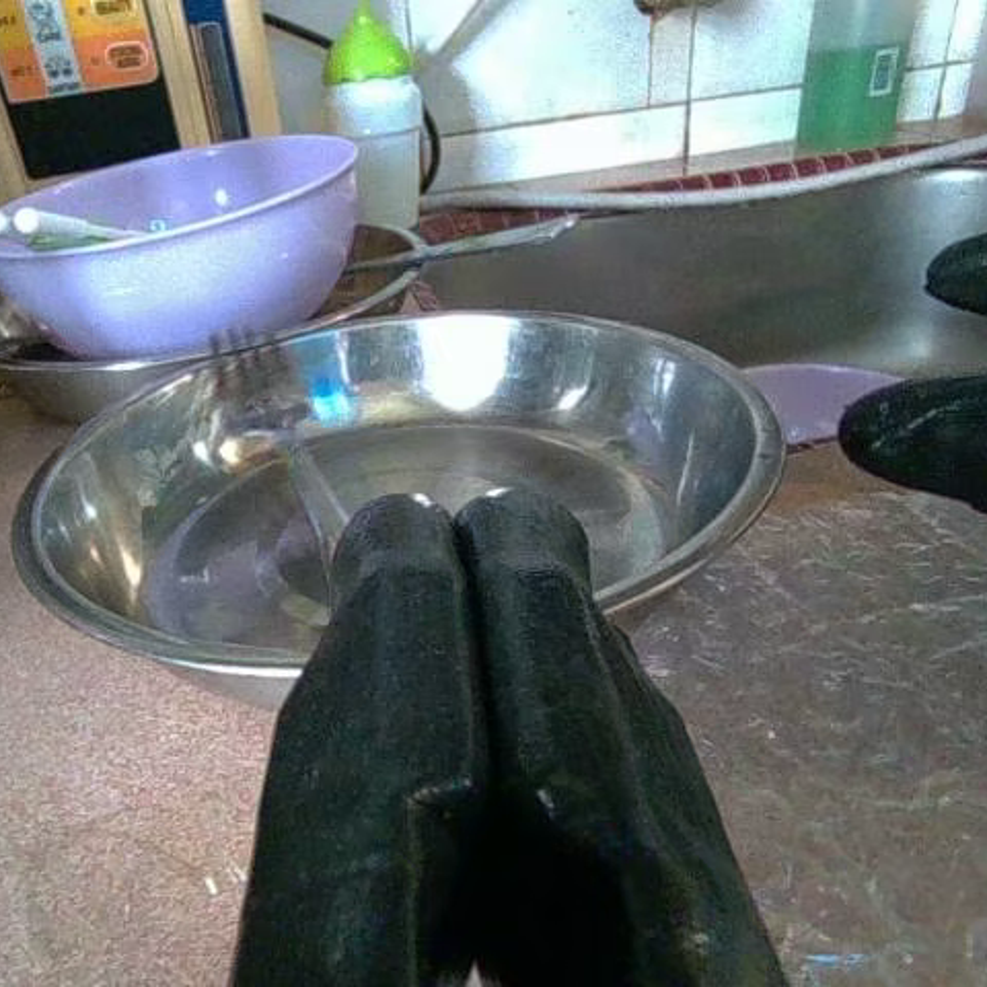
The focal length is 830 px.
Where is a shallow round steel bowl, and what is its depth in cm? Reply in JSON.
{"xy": [165, 535], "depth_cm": 21.2}
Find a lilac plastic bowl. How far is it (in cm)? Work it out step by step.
Position in the image: (247, 258)
Endpoints: (4, 293), (353, 216)
Apparent size = sqrt((353 - 4)^2 + (293 - 216)^2) = 357 px
Physical size ≈ 12.0 cm
Distance from the camera = focal length * physical size / apparent size = 830 * 12.0 / 357 = 27.9 cm
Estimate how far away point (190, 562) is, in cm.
21.0
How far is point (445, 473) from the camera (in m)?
0.232
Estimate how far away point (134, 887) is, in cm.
13.5
